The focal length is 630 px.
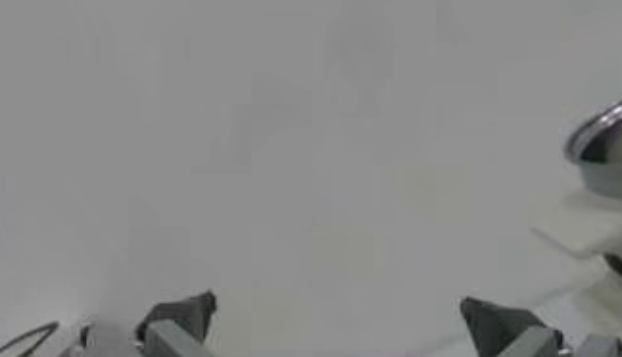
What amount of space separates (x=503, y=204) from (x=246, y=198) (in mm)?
291

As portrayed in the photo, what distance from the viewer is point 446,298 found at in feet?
2.395

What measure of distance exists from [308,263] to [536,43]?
1.161 feet

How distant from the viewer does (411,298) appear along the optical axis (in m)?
0.732

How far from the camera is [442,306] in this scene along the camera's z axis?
28.80 inches

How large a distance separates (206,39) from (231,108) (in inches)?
3.21

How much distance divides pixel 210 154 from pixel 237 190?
0.169ft

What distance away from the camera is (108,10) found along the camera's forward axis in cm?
70.2

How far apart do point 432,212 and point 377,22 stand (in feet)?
0.725

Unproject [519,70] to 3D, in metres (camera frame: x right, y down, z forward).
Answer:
(0.229, -0.120, 0.689)

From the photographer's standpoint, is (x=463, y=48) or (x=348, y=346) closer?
(x=463, y=48)

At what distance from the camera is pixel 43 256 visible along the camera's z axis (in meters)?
0.745

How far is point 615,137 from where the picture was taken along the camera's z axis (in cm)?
45.0

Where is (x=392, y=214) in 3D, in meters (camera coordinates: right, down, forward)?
(0.092, 0.040, 0.719)

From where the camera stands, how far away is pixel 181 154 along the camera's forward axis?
72.1 cm

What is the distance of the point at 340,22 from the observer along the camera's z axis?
0.691 meters

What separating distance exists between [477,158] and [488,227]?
0.080 m

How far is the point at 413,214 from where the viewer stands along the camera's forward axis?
2.355ft

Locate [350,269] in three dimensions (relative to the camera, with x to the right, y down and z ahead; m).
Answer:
(0.045, 0.104, 0.730)
